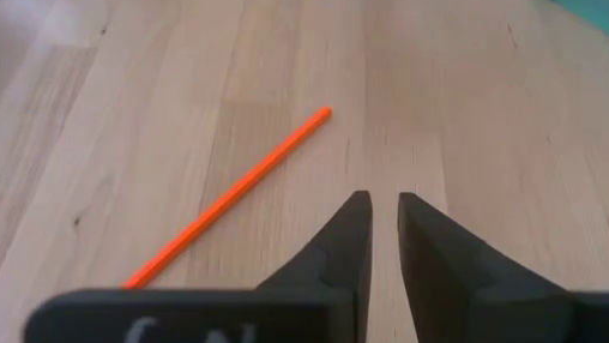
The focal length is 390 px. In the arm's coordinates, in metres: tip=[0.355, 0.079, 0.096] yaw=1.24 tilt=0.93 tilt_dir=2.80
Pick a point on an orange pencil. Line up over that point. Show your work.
Orange pencil: at (156, 264)
Going straight down, the gripper lands at: (369, 297)
Gap right in the picture ~ -0.109 m
Gap up in the picture ~ 0.013 m
Picture right, in the arm's axes = (cos(yaw), sin(yaw)) = (cos(1.24), sin(1.24)) = (0.325, 0.946)
Picture up, in the arm's axes = (-sin(yaw), cos(yaw)) = (-0.946, 0.325)
Move = gap right * picture right + gap up * picture up = -0.109 * (0.325, 0.946) + 0.013 * (-0.946, 0.325) = (-0.048, -0.099) m
New position = tip + move = (0.355, 0.079) + (-0.048, -0.099) = (0.307, -0.020) m
Length of the move = sqrt((-0.048)**2 + (-0.099)**2) = 0.110 m
Already lined up (within 0.02 m)? 0.110 >= 0.02, so no
